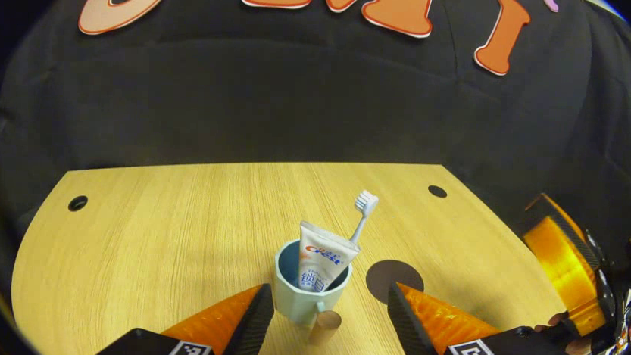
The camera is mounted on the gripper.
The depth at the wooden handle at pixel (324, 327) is 169mm.
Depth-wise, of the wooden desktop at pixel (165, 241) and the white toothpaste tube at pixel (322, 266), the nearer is the white toothpaste tube.
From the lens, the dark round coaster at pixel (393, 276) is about 330mm away.
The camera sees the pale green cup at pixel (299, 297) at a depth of 201mm.
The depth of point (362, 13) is 355mm.
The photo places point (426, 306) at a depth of 99mm.
